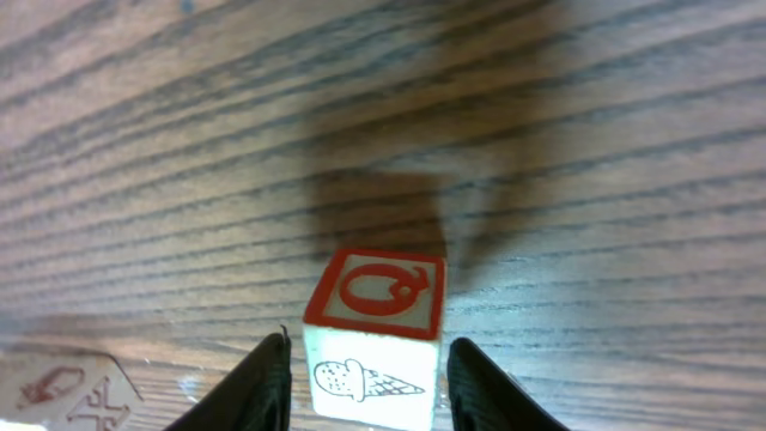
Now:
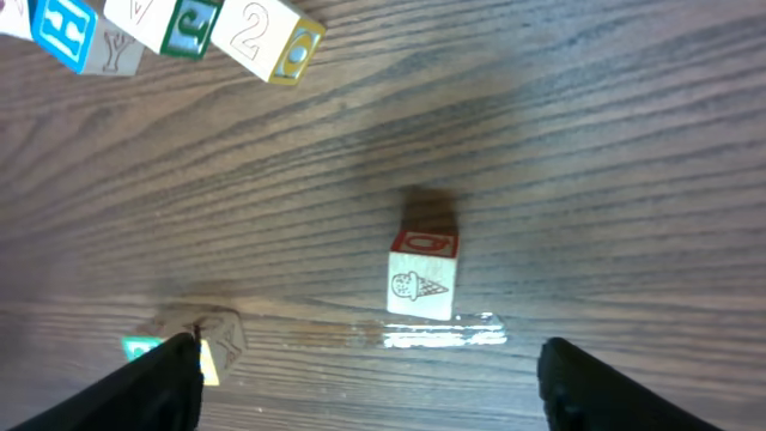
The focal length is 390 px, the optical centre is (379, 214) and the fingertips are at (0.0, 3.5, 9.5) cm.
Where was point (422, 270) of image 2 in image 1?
[371, 357]
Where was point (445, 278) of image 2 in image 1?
[419, 371]
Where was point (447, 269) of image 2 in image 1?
[420, 358]
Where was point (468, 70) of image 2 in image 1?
out of view
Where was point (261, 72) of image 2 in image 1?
out of view
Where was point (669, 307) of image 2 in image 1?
out of view
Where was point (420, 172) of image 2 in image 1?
[367, 143]
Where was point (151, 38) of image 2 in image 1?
out of view
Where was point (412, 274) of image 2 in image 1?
[351, 363]
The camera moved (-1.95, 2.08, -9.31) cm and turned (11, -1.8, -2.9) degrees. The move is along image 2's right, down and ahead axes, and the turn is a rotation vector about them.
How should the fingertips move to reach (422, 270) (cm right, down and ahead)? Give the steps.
In image 1: (371, 357)
Lens distortion: small
With the camera's turn undone = (371, 357) rotated by (-11, 1.8, 2.9) degrees = (373, 449)
Shift in y = 449 − 270 = 179 px
Pixels from centre = 449 − 214 = 235 px
Depth = (focal length × move down − pixels from centre × move ahead) ÷ shift = (390 × 2.08 − 235 × (-9.31)) ÷ 179 = (811.2 − (-2187.85)) ÷ 179 = 2999.05 ÷ 179 = 16.8 cm
Right of the camera = (x − centre x) × depth ÷ focal length = (422 − 379) × 16.8 ÷ 390 = 1.9 cm
Down from the camera = (y − centre y) × depth ÷ focal length = (270 − 214) × 16.8 ÷ 390 = 2.4 cm
Offset = (right, down, depth) − fingertips = (1.9, 2.4, 16.8) − (0.0, 3.5, 9.5) = (1.9, -1.1, 7.3) cm
Between the fingers? no
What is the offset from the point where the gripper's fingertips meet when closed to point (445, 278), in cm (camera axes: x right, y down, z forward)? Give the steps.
In image 1: (419, 371)
Lens distortion: small
With the camera's turn undone = (419, 371) rotated by (-11, 1.8, 2.9) degrees = (425, 470)
Shift in y = 470 − 278 = 192 px
Pixels from centre = 470 − 214 = 256 px
Depth = (focal length × move down − pixels from centre × move ahead) ÷ shift = (390 × 2.08 − 256 × (-9.31)) ÷ 192 = (811.2 − (-2383.36)) ÷ 192 = 3194.56 ÷ 192 = 16.6 cm
Right of the camera = (x − centre x) × depth ÷ focal length = (445 − 379) × 16.6 ÷ 390 = 2.8 cm
Down from the camera = (y − centre y) × depth ÷ focal length = (278 − 214) × 16.6 ÷ 390 = 2.7 cm
Offset = (right, down, depth) − fingertips = (2.8, 2.7, 16.6) − (0.0, 3.5, 9.5) = (2.8, -0.8, 7.1) cm
Between the fingers? no
